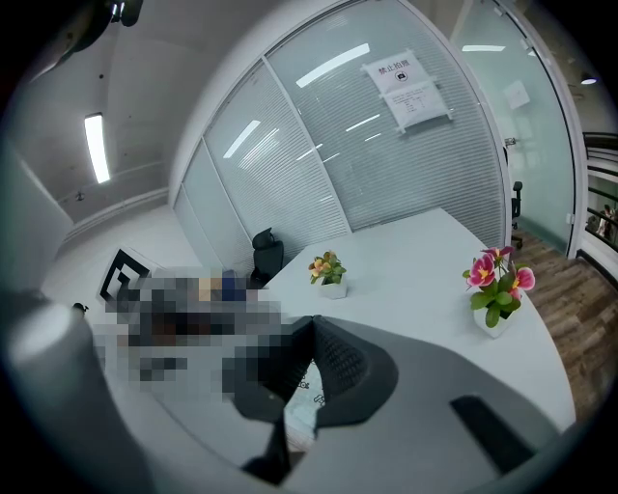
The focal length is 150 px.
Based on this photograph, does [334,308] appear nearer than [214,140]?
Yes

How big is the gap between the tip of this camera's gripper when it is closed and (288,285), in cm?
61.5

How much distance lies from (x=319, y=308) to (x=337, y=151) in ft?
2.965

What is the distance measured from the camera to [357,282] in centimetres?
47.9

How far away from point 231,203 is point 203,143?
855 mm

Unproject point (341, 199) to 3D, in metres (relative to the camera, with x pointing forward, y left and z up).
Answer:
(0.966, -0.196, 0.316)

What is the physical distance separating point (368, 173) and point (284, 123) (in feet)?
2.316

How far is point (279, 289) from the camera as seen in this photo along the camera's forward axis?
0.689 metres

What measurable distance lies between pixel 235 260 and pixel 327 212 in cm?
153.4

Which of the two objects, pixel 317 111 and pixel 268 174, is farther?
pixel 268 174

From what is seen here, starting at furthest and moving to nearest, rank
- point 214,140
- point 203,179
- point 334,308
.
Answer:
point 203,179
point 214,140
point 334,308

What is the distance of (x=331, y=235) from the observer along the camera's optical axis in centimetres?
110.3

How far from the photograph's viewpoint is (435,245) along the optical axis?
1.441 ft

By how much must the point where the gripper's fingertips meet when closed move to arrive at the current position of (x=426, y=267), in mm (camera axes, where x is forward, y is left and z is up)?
(267, -349, -15)

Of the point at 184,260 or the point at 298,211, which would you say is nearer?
the point at 298,211

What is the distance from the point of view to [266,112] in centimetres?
87.7

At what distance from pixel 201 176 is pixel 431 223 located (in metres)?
2.344

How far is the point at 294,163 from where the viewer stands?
98.3 cm

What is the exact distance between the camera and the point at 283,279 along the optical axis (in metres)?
0.789

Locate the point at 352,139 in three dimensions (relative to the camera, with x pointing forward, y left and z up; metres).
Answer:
(0.766, -0.246, 0.650)

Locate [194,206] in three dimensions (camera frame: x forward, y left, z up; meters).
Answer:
(1.874, 1.837, 0.596)

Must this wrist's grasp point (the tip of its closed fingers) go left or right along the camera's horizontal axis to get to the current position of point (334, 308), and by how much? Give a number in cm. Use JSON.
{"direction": "right", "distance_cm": 7.2}

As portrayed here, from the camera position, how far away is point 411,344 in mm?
209

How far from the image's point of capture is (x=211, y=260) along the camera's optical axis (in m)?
2.294

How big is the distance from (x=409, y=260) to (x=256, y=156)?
130.7 cm

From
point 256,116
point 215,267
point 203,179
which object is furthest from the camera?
point 215,267

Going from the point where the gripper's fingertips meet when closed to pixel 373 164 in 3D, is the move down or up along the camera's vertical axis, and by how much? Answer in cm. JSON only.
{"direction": "up", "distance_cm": 54.4}
